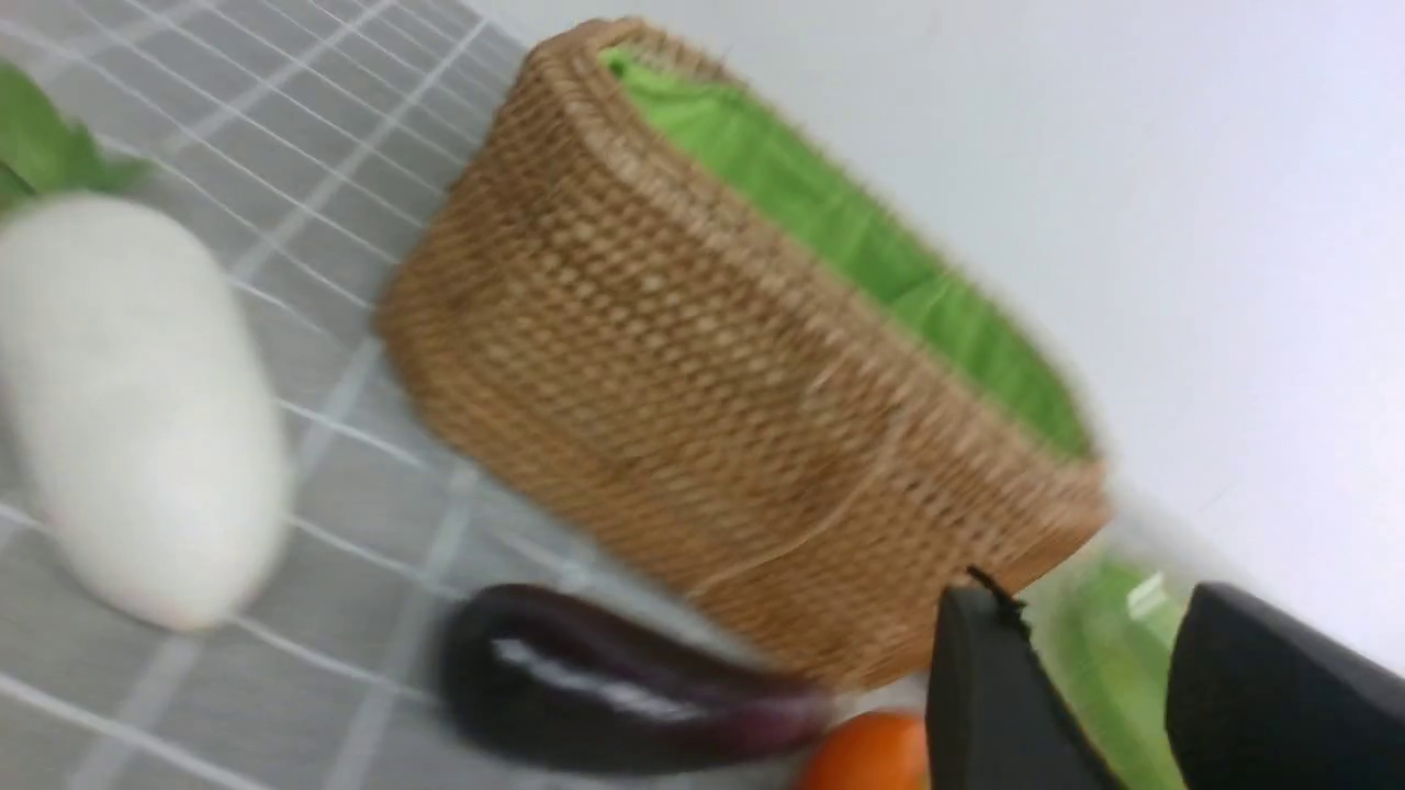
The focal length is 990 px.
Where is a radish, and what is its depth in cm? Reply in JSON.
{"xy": [132, 407], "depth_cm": 22.6}
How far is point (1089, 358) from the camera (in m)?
0.825
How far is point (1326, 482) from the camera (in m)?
0.846
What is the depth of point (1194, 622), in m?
0.108
